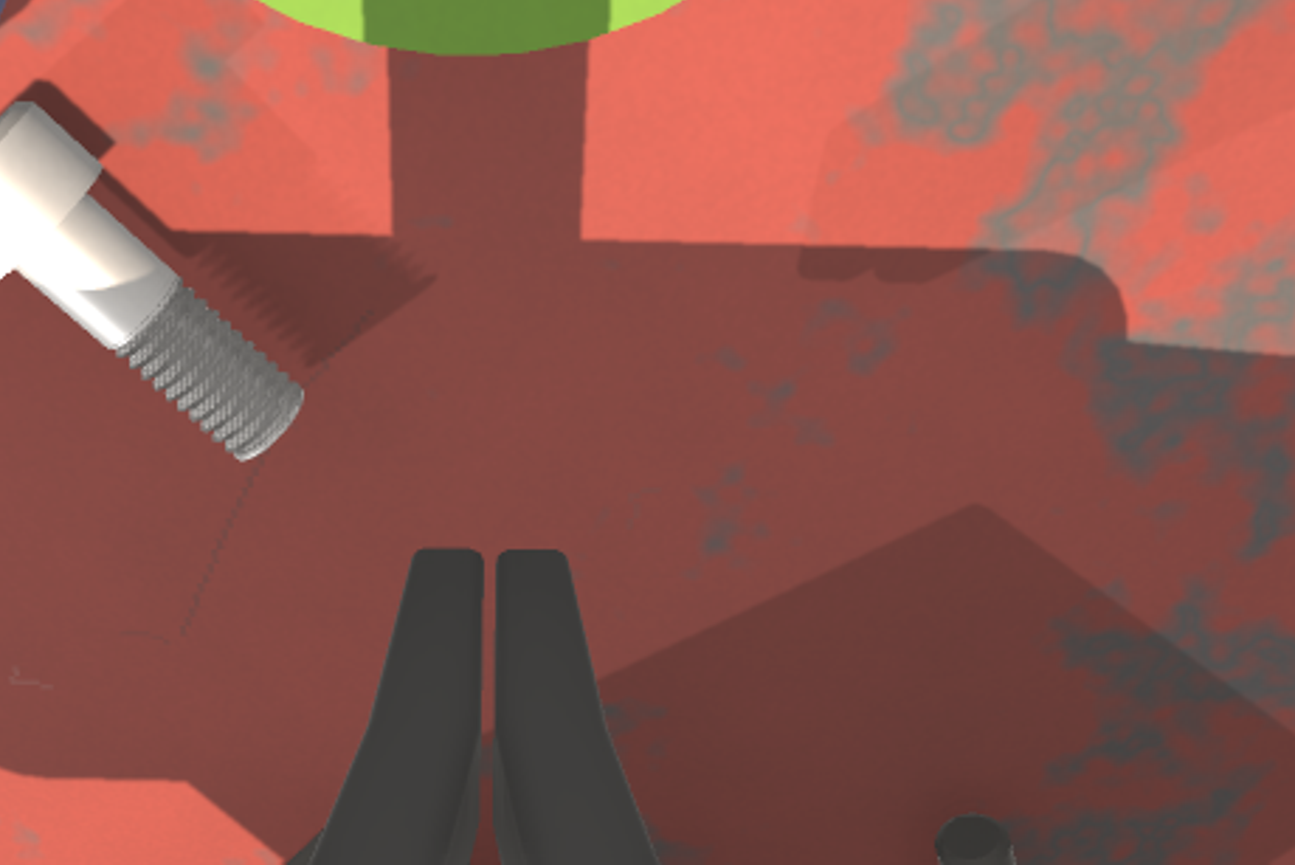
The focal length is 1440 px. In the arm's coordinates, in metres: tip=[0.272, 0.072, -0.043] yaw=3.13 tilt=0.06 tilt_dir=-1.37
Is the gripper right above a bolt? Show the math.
Bolt: at (99, 274)
Going straight down, the gripper lands at: (495, 434)
Error right in the image ≈ -0.029 m
Error up in the image ≈ 0.020 m
Image right, in the arm's axes = (cos(yaw), sin(yaw)) = (cos(3.13), sin(3.13)) = (-1.000, 0.012)
Image up, in the arm's axes = (-sin(yaw), cos(yaw)) = (-0.012, -1.000)
Move = error right × image right + error up × image up = -0.029 × (-1.000, 0.012) + 0.020 × (-0.012, -1.000) = (0.029, -0.020) m
New position = tip + move = (0.272, 0.072) + (0.029, -0.020) = (0.301, 0.052) m
Length of the move = √(0.029² + (-0.020)²) = 0.035 m
Lined up (within 0.02 m)? 0.035 ≥ 0.02, so no
